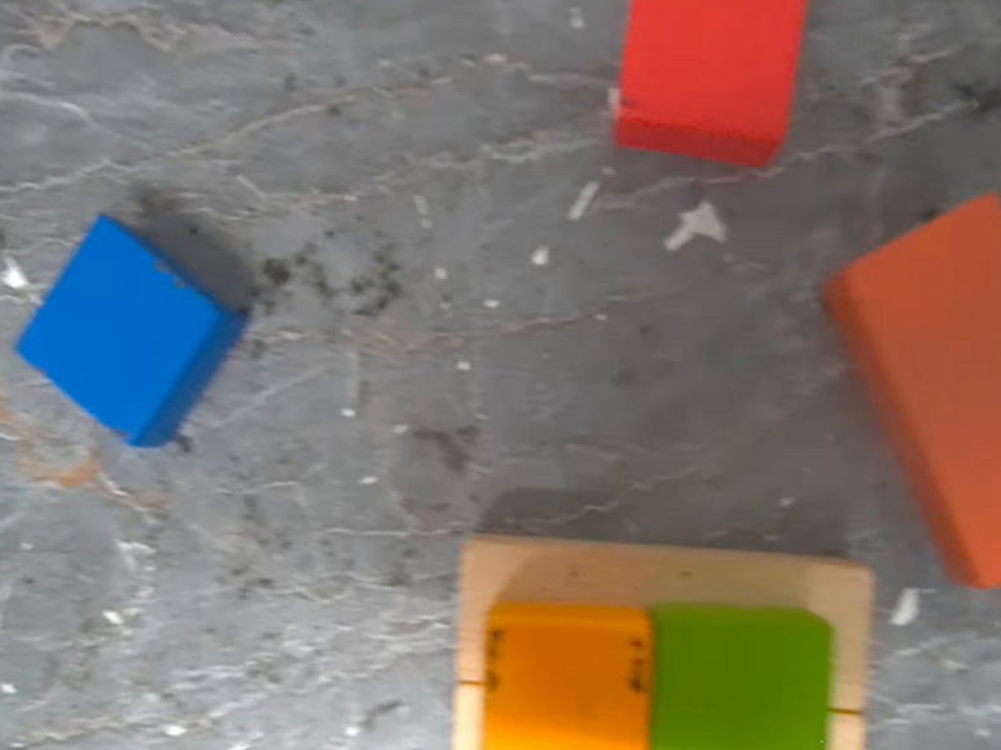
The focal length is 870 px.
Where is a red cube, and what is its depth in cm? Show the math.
Pixel: (711, 56)
Edges: (628, 41), (797, 66)
Size in pixels = sqrt((797 - 628)**2 + (66 - 41)**2) = 171 px
Real size ~ 3.0 cm
Distance from the camera = focal length * real size / size in pixels = 870 * 3.0 / 171 = 15.3 cm
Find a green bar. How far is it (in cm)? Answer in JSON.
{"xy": [737, 741], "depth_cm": 14.4}
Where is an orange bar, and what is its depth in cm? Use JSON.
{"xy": [565, 654], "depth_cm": 14.6}
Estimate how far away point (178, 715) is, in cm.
18.1
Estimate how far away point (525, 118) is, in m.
0.170
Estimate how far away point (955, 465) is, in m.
0.154
